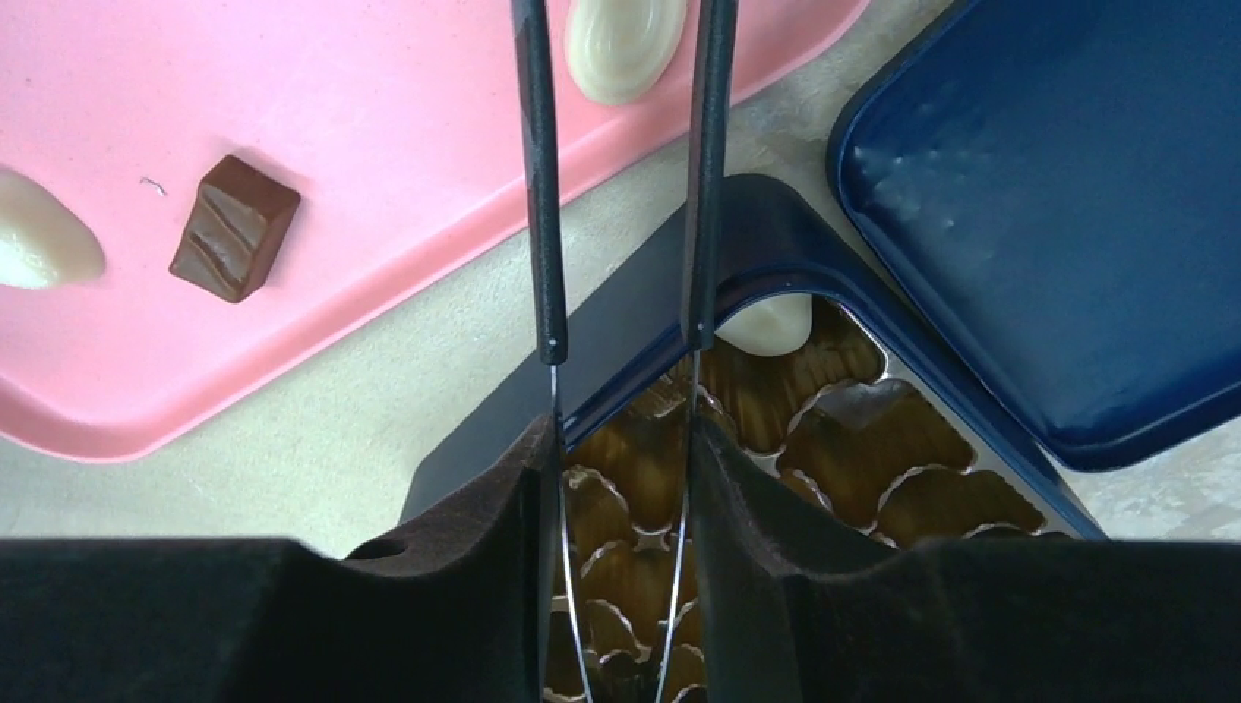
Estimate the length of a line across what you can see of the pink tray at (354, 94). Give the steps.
Actual span ≈ 12.2 cm
Opposite edges: (94, 230), (517, 230)
Span in the image = 517 − 94 = 423 px
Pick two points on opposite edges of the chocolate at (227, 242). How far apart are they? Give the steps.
Actual span ≈ 3.6 cm
Opposite edges: (206, 290), (259, 172)
Span in the image = √((259 − 206)² + (290 − 172)²) = 129 px
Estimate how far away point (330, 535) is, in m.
0.266
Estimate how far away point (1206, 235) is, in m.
0.190
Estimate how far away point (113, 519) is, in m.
0.256
